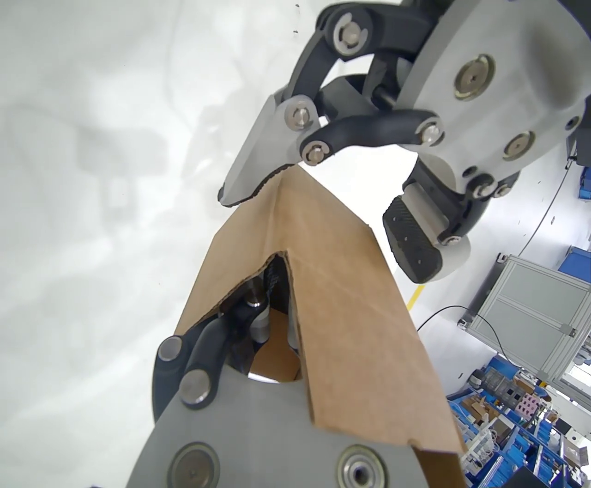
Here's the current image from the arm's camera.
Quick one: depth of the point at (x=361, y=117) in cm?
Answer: 7.1 cm
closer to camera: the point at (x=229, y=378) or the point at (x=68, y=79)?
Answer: the point at (x=229, y=378)
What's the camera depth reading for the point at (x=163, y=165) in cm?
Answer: 21.5 cm
